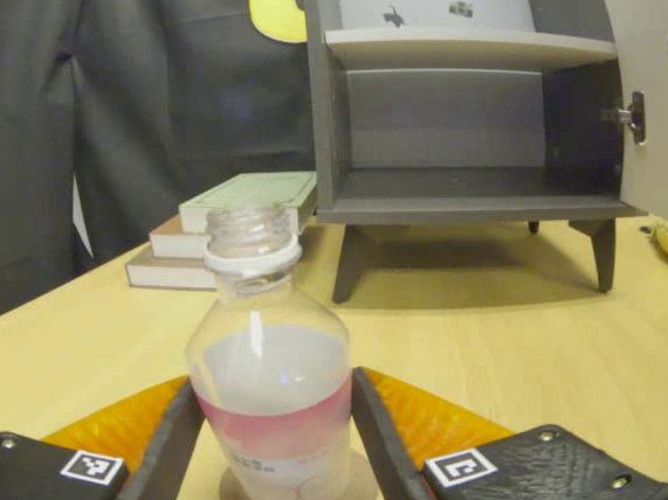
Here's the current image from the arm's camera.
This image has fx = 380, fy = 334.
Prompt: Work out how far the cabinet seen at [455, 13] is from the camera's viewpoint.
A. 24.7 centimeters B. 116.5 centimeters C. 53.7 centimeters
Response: C

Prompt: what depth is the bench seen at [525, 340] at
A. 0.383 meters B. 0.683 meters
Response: A

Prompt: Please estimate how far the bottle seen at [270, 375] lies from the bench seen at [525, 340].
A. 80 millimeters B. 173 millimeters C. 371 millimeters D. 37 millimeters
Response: C

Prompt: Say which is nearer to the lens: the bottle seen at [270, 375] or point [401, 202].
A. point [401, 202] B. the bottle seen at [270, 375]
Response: B

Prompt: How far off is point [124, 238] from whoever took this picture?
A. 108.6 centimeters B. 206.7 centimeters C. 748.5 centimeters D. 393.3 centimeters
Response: A

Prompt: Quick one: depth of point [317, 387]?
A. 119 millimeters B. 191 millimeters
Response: A

